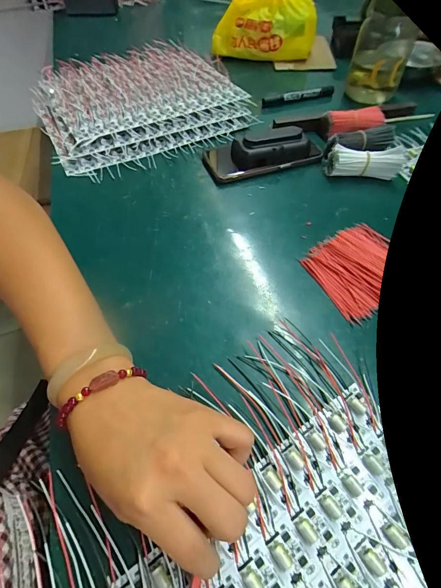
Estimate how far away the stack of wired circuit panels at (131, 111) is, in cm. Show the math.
Edge pixels: (55, 161), (251, 96)
True size ≈ 35.9 cm
Apparent size = √((251 - 55)² + (161 - 96)²) = 206 px
Focal length ≈ 320 px
Distance from the camera = focal length × true size / apparent size = 320 × 35.9 / 206 = 55.8 cm
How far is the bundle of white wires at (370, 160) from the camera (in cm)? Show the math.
Edge pixels: (325, 161), (404, 163)
True size ≈ 10.6 cm
Apparent size = √((404 - 325)² + (163 - 161)²) = 79 px
Distance from the camera = focal length × true size / apparent size = 320 × 10.6 / 79 = 42.9 cm
